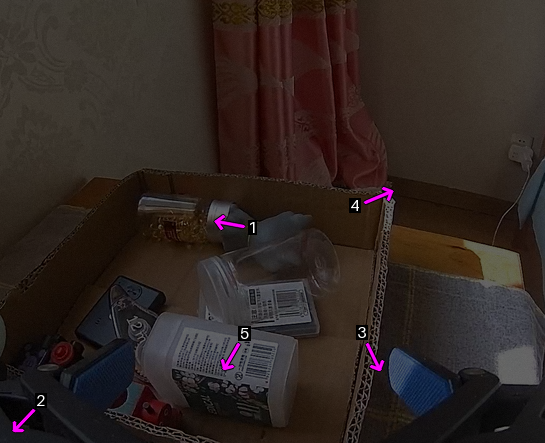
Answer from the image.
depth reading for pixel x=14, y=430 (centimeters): 5.3
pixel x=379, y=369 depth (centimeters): 27.3
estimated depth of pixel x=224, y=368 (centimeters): 19.5
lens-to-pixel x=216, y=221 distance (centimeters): 35.2
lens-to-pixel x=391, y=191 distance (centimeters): 142.8
